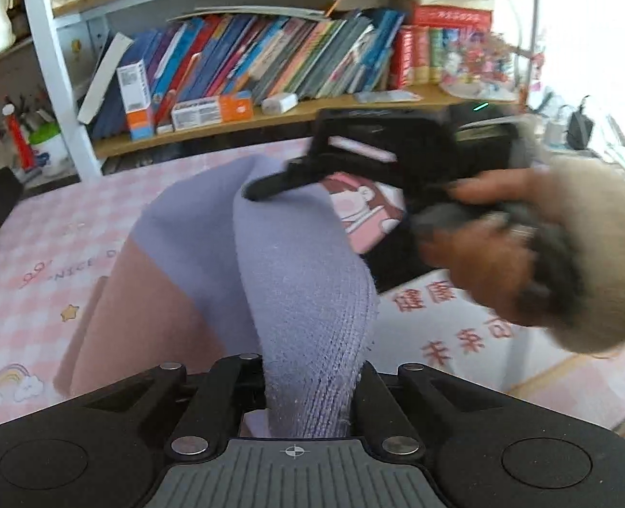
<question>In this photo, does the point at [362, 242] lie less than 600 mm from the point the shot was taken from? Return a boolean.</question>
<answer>true</answer>
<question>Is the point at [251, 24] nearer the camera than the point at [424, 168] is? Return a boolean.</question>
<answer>false</answer>
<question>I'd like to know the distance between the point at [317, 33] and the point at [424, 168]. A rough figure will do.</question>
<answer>approximately 536 mm</answer>
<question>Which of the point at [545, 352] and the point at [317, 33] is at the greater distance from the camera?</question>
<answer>the point at [317, 33]</answer>
